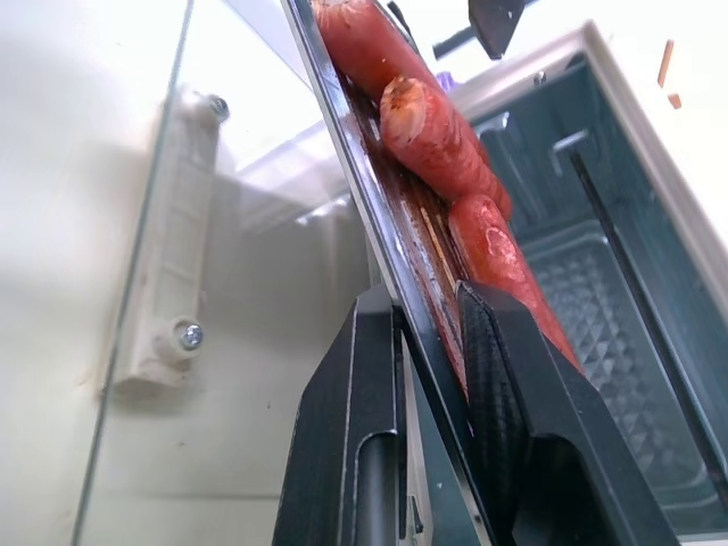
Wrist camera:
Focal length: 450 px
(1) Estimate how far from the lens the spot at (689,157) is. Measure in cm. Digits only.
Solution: 18.2
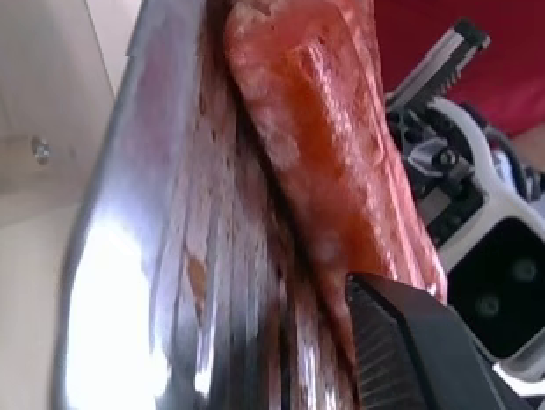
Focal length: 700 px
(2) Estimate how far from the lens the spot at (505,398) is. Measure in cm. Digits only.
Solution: 7.1
